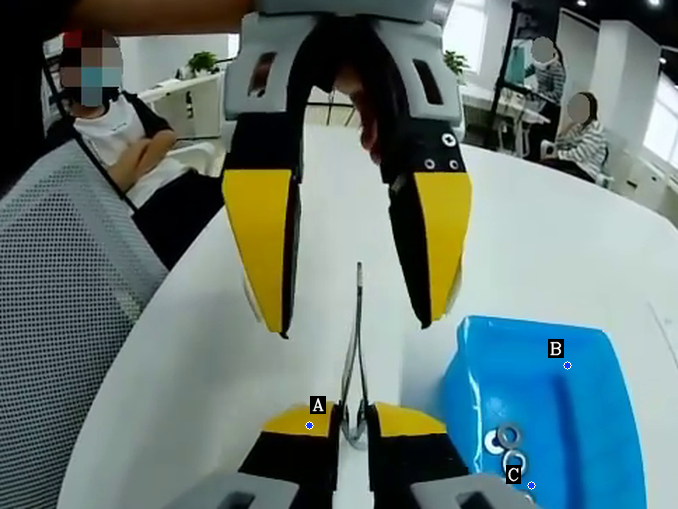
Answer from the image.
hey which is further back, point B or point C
Point B is farther.

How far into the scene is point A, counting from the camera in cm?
I'd say 8.5 cm.

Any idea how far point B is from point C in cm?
My estimate is 9.3 cm.

